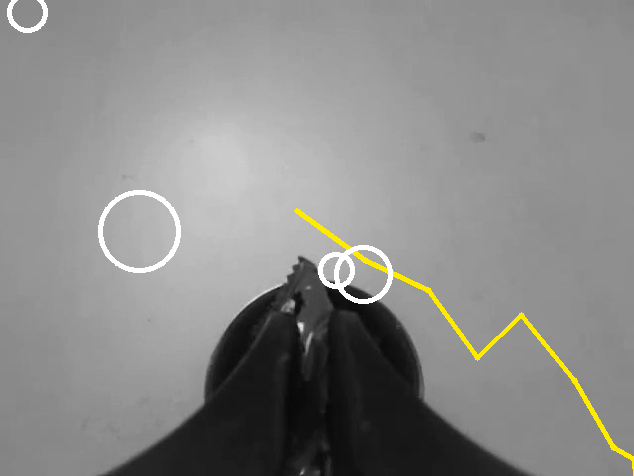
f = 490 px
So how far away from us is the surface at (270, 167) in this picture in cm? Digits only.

28.4

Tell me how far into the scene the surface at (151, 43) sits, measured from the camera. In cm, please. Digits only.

33.4

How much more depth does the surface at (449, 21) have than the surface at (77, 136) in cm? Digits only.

5.3

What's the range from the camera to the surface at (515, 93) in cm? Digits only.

31.4

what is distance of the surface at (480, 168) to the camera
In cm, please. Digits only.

28.5

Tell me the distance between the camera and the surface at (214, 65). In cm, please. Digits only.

32.4

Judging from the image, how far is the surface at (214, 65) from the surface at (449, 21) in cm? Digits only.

16.7

